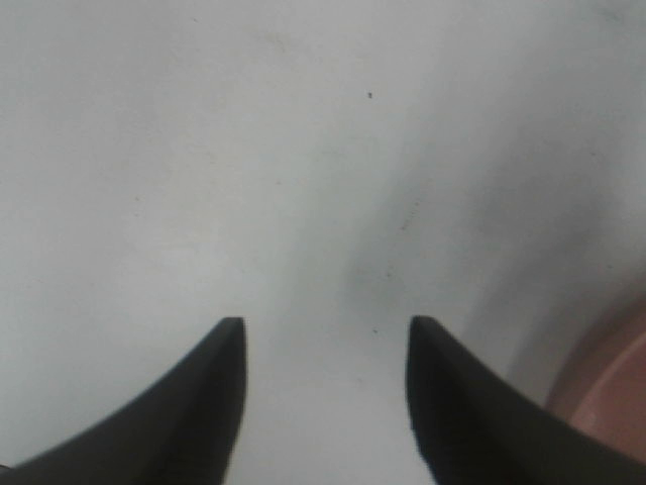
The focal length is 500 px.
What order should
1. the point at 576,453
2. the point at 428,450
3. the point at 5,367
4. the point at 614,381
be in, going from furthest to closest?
the point at 5,367, the point at 614,381, the point at 428,450, the point at 576,453

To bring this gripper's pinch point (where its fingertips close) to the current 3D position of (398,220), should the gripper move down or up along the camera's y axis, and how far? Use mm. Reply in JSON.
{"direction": "up", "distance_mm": 32}

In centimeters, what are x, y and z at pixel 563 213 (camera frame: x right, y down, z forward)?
(10.2, -0.4, 21.6)

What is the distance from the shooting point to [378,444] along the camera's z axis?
0.747 feet

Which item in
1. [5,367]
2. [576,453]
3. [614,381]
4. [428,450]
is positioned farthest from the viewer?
[5,367]

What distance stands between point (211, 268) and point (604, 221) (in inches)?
6.71

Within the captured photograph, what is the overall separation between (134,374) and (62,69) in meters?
0.141

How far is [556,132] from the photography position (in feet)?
0.701

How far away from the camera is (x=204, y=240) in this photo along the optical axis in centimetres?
22.6

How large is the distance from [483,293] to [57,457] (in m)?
0.187

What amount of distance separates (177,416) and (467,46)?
191mm

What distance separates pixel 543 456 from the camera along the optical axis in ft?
0.219

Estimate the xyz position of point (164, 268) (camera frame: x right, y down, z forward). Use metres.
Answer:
(-0.072, 0.020, 0.228)

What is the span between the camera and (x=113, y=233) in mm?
228

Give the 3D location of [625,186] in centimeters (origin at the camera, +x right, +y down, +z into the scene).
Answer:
(12.7, -1.5, 21.4)

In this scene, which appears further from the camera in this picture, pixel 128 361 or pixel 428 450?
pixel 128 361

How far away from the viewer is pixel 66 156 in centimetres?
22.7

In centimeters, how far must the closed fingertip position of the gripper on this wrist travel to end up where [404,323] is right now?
10.9

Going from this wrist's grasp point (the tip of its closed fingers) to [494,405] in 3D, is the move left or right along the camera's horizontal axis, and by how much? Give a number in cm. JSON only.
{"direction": "right", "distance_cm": 2.7}

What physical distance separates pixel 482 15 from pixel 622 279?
126mm

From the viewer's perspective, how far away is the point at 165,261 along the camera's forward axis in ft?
0.747

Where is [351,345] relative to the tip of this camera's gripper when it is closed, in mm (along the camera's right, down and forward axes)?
(13, 23, 105)

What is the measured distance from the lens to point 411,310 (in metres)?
0.222

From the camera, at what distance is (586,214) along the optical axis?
0.215 metres

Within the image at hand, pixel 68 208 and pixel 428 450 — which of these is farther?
pixel 68 208

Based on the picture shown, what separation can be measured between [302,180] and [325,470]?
0.432ft
